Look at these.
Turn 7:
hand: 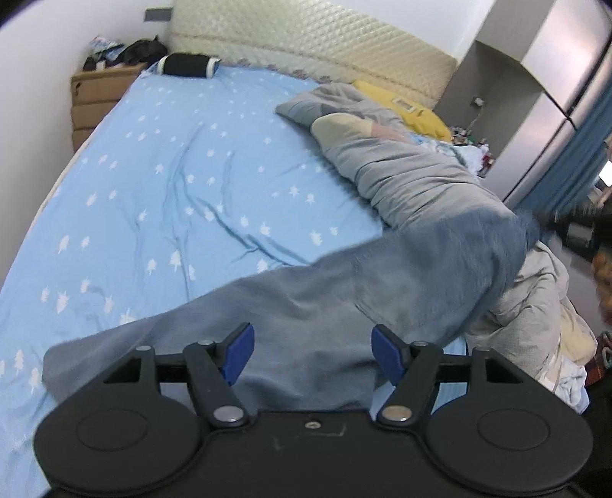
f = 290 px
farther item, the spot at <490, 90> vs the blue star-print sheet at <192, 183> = The spot at <490, 90>
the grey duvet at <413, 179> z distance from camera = 622 millimetres
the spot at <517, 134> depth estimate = 1356 millimetres
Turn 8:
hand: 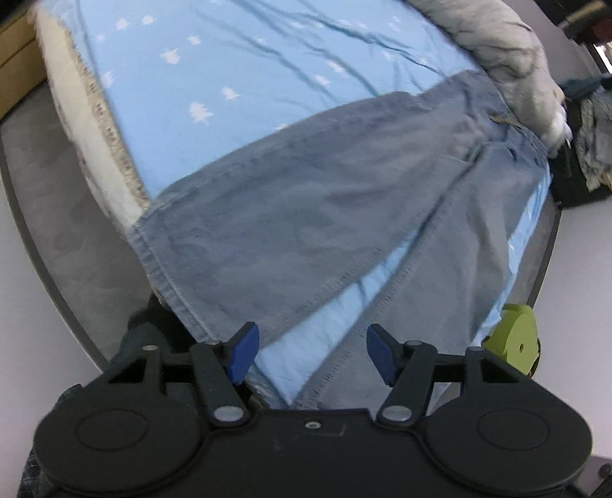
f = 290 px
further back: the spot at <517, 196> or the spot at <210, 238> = The spot at <517, 196>
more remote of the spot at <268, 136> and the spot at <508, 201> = The spot at <508, 201>
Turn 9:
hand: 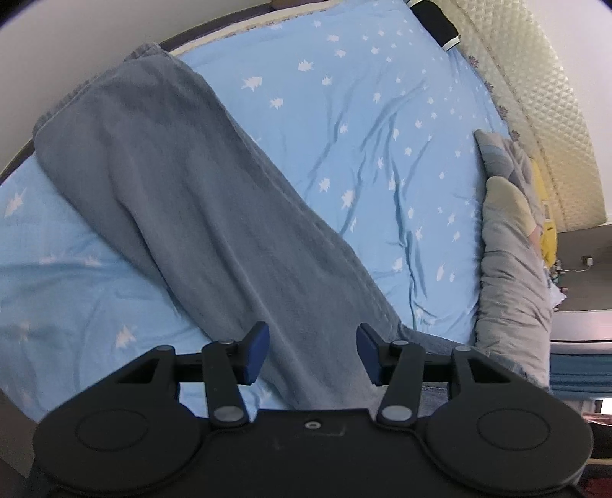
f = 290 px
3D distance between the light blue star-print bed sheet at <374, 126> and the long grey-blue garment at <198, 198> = 397 millimetres
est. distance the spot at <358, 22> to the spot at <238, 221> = 677 millimetres
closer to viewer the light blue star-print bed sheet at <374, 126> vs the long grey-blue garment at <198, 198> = The long grey-blue garment
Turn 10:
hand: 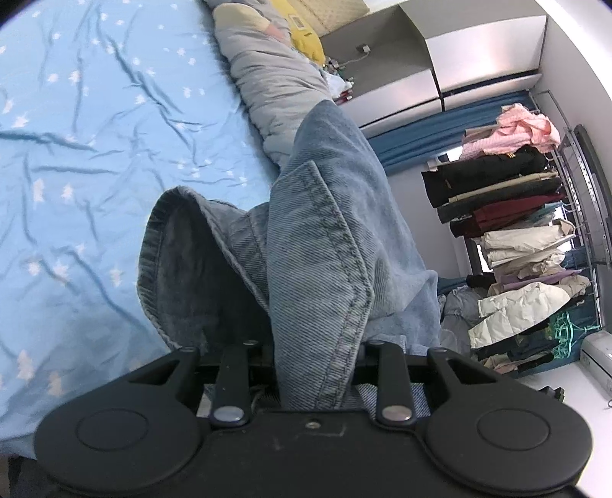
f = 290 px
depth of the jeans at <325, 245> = 104 millimetres
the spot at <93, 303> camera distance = 299 millimetres
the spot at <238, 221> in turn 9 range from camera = 339 millimetres
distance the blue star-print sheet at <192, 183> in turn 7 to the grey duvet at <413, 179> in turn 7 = 516 millimetres
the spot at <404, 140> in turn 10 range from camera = 2264 millimetres
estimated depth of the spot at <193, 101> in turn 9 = 289 millimetres
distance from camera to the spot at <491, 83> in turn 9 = 1014 millimetres
